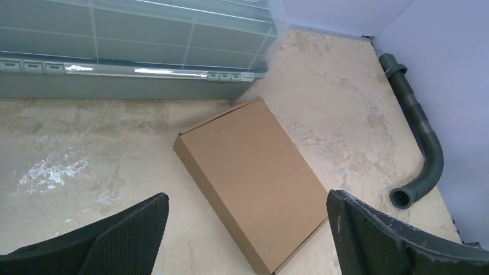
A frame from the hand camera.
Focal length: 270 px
The gripper must shift which way to line up with the box near (x=249, y=170), left or right?
Answer: left
Measure how far the lid near (x=173, y=34) is from the gripper's fingertips.
Answer: about 282 millimetres
What's the distance from my viewpoint to the box near (x=249, y=170)?
Answer: about 446 millimetres
